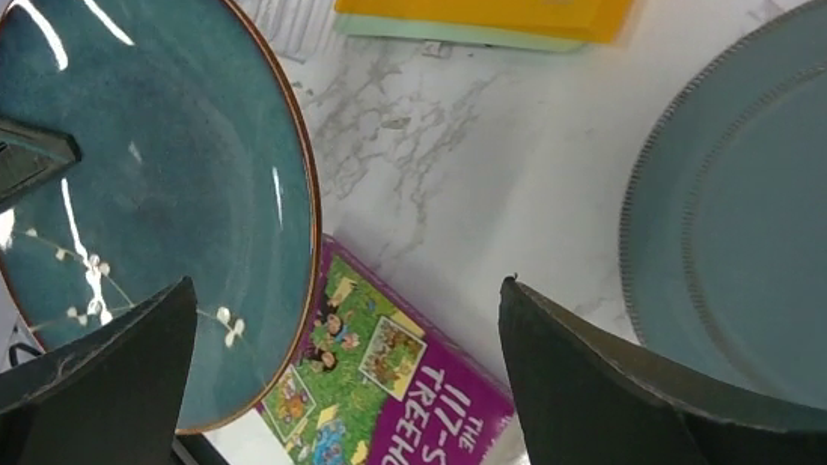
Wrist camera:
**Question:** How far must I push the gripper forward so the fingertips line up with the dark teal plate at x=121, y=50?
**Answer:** Approximately 14.1 cm

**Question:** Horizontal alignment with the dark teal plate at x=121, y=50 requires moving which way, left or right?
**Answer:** Left

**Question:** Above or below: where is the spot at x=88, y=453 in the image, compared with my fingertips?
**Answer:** Below

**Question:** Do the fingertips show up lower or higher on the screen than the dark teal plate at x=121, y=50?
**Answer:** Lower

